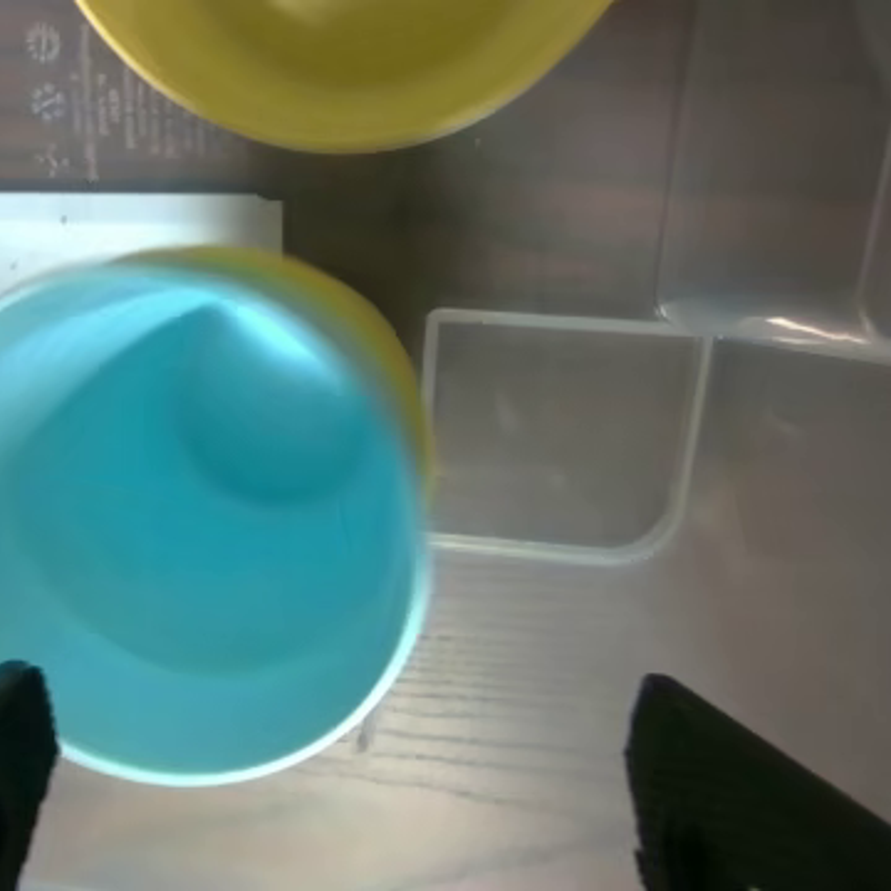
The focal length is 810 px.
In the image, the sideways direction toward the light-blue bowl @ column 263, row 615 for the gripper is left.
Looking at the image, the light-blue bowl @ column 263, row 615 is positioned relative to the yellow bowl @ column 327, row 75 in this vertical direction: down.
